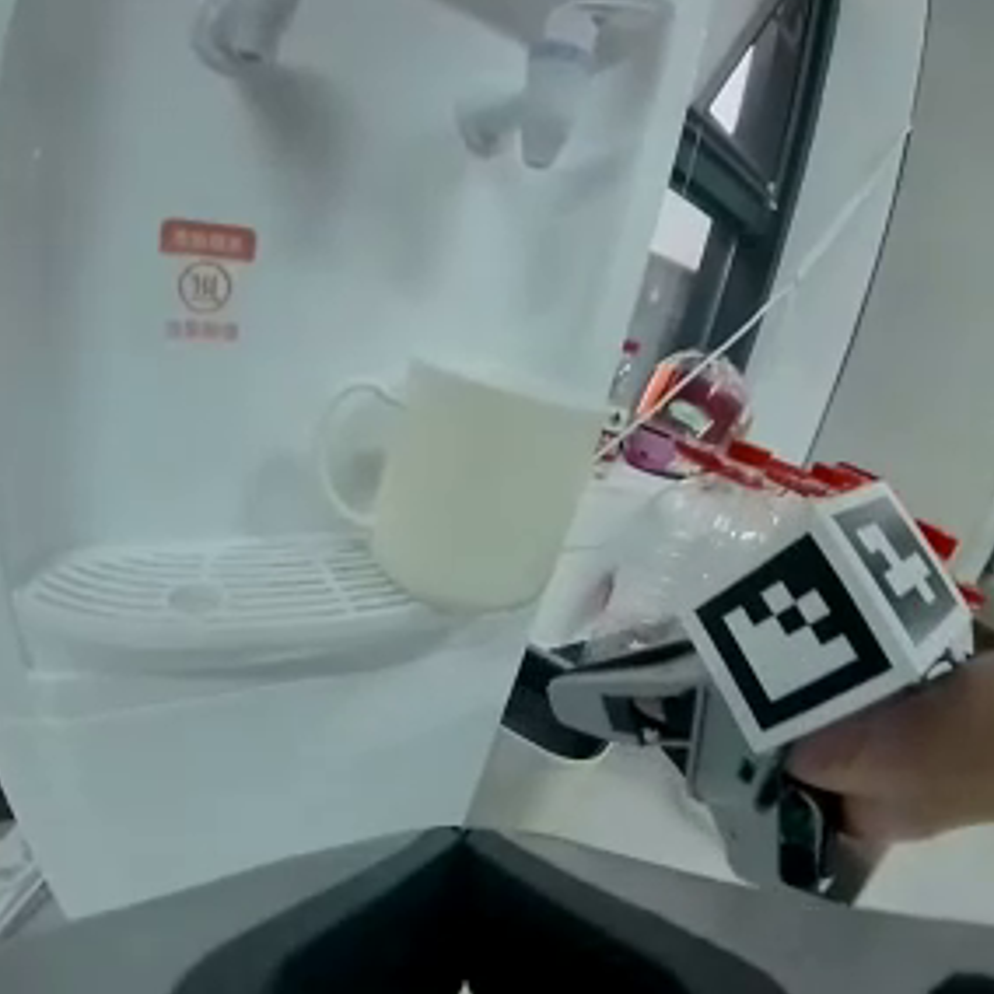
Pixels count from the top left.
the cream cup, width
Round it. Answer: 11 cm
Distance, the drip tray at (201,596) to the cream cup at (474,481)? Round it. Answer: 11 cm
